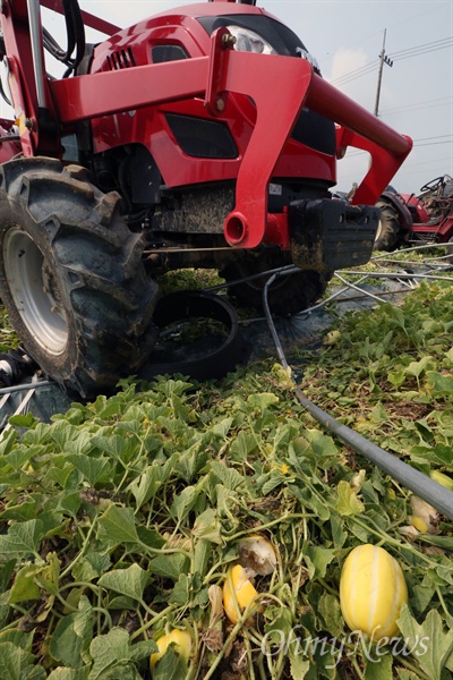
Input: Compute the depth of the black tractor tire at pixel (278, 291) in camera coordinates. A rough figure will do.
Output: 3.1 m.
Input: What's nearer the camera in this picture, the tractor front loader arm at pixel (268, 130) or the tractor grille at pixel (202, 137)?
Output: The tractor front loader arm.
